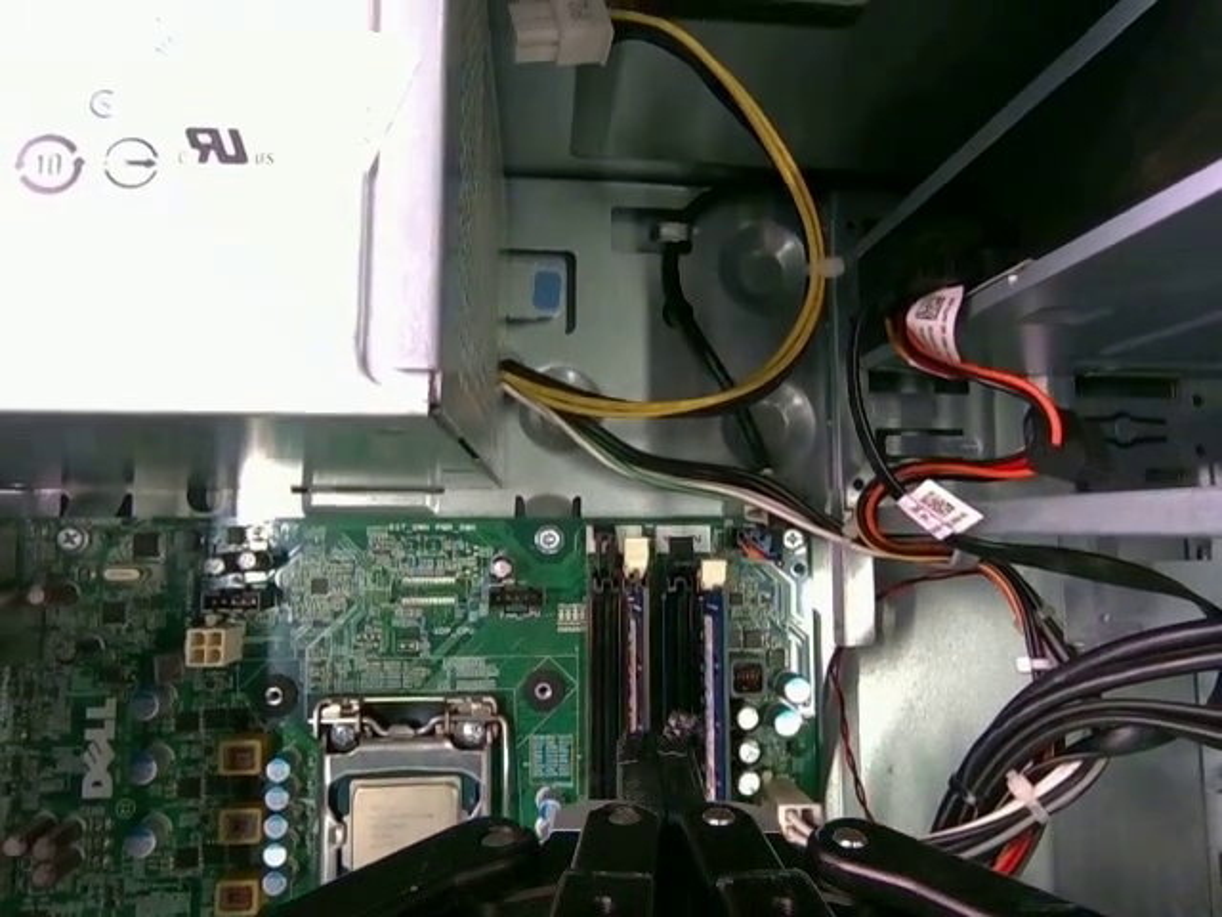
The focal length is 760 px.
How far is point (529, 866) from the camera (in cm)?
10.2
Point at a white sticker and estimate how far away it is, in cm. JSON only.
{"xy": [930, 505], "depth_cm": 15.9}
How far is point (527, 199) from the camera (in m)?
0.240
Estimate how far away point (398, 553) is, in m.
0.218
